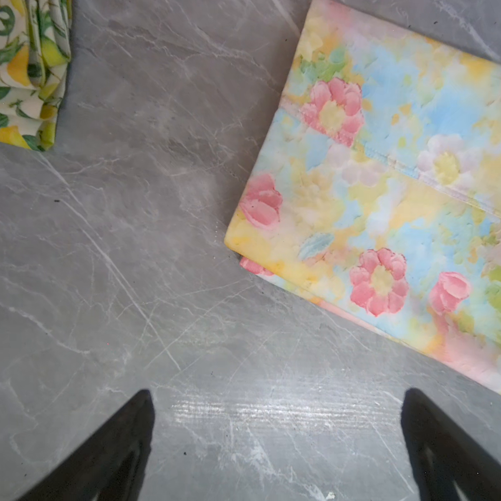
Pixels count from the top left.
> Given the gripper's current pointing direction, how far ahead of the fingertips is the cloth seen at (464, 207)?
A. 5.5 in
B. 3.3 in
A
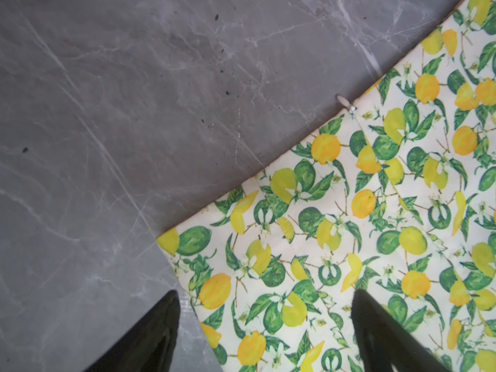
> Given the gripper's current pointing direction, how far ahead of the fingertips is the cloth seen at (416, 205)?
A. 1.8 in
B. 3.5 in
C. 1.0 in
B
